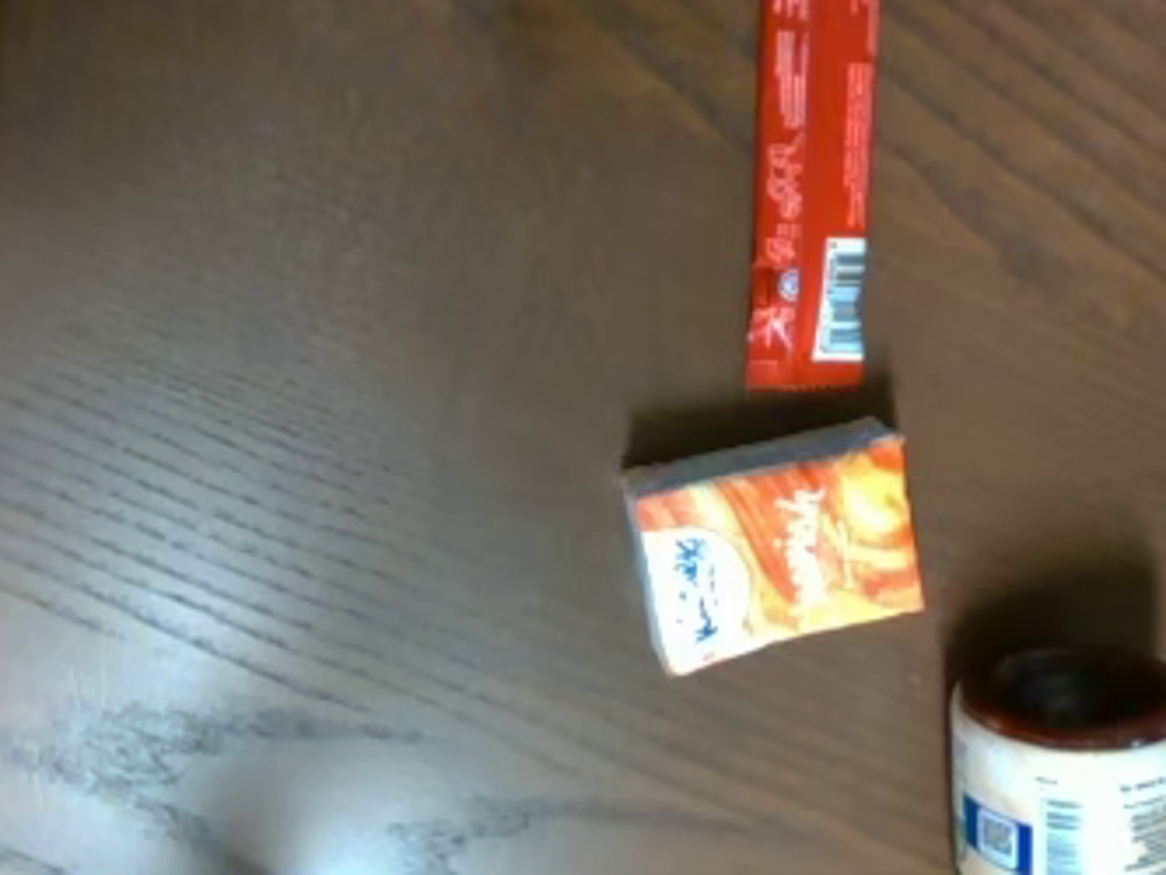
the small orange box broader than 2 inches
Yes or no?

yes

please estimate depth for the red stick pack
(in inches) Digits only.

11.2

Please determine how far apart the red stick pack located at (796, 43) and the small orange box located at (772, 526) are. (in inches) Digits only.

4.8

